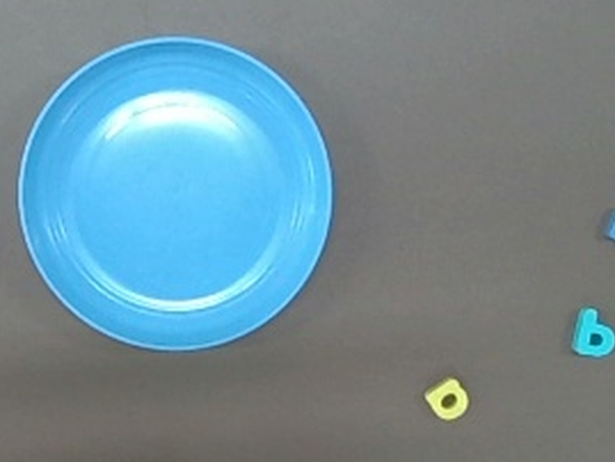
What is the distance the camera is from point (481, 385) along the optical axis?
2.032ft

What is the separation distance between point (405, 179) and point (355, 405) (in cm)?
15.6

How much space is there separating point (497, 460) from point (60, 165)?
35.7cm

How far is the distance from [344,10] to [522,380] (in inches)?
10.82

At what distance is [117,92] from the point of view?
1.824ft

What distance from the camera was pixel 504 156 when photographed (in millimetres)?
606

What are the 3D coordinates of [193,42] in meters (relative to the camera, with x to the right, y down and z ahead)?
(-0.071, -0.115, 0.545)

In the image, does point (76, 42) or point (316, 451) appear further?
point (316, 451)

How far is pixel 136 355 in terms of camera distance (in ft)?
1.917

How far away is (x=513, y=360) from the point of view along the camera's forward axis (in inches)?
24.44

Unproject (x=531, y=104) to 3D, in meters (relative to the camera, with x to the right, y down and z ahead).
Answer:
(0.143, -0.081, 0.605)

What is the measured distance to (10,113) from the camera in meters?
0.558

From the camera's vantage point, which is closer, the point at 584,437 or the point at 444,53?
the point at 444,53

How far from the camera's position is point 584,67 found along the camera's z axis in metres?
0.608

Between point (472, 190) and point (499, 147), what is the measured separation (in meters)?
0.033

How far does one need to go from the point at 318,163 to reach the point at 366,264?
0.080 meters

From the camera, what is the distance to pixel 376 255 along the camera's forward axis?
60.1 centimetres

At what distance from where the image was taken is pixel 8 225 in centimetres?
56.4

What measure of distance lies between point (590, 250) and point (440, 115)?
13.7 cm

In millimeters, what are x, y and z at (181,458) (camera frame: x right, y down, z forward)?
(-86, 156, 595)
